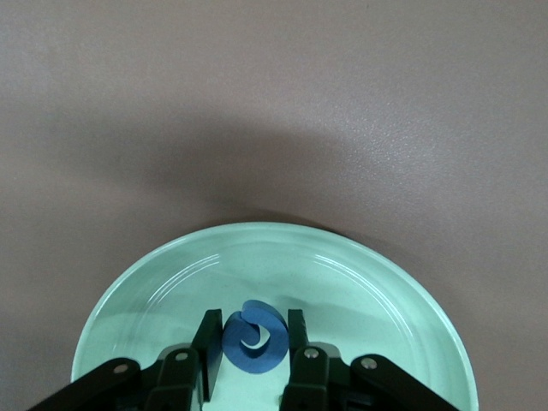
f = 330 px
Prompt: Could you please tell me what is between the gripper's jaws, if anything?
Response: A small blue curled object is between the gripper's jaws.

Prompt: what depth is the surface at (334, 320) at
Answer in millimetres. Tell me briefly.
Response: The depth of the surface at (334, 320) is 172 mm.

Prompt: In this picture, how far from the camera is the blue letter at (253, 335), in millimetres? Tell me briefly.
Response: Measured from the camera, the blue letter at (253, 335) is 145 mm away.

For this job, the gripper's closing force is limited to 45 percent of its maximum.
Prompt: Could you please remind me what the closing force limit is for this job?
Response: 45 percent of maximum

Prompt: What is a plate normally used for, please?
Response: Serving food

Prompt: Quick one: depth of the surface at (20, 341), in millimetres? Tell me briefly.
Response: Seen from the camera, the surface at (20, 341) lies at a depth of 191 mm.

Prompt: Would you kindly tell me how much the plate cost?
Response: I'm sorry, but I can't tell the plate's price from the photo.

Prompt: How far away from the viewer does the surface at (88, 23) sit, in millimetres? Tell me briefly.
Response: In camera coordinates, the surface at (88, 23) has a depth of 160 mm.

